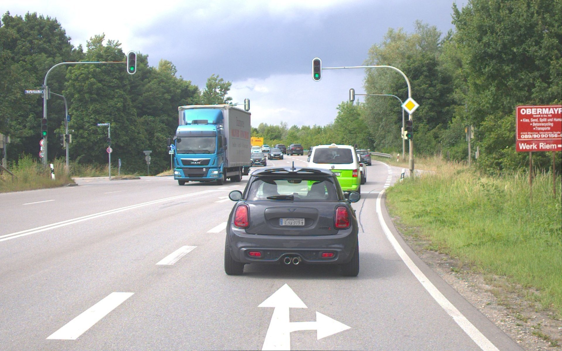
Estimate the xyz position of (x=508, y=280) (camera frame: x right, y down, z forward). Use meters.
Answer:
(2.94, 1.38, 12.83)

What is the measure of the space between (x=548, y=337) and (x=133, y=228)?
1322 centimetres

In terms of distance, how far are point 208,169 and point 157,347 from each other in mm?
41746

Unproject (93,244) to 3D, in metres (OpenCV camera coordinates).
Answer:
(-3.16, 1.24, 17.12)

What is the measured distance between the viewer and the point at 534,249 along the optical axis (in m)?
15.5

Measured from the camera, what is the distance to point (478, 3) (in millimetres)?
43573

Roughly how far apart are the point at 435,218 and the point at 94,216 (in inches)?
328

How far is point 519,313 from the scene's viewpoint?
10.2 m

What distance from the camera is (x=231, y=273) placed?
40.7ft

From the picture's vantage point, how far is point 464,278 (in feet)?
42.6

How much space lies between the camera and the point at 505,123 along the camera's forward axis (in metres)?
41.3

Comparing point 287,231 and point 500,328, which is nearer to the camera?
point 500,328

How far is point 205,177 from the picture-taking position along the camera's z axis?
49643mm

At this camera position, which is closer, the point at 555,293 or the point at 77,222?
the point at 555,293

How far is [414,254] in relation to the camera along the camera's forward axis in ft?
53.4

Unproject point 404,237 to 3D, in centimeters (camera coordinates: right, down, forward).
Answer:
(245, 127, 1957)

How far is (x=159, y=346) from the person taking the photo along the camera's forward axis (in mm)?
8076

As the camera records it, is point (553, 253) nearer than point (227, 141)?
Yes

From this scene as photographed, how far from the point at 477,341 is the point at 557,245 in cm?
686

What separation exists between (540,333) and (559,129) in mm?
14885

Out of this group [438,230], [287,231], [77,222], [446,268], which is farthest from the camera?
[77,222]

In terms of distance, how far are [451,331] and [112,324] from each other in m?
3.06

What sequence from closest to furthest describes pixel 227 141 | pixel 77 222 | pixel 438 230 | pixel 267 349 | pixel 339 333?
pixel 267 349 → pixel 339 333 → pixel 438 230 → pixel 77 222 → pixel 227 141
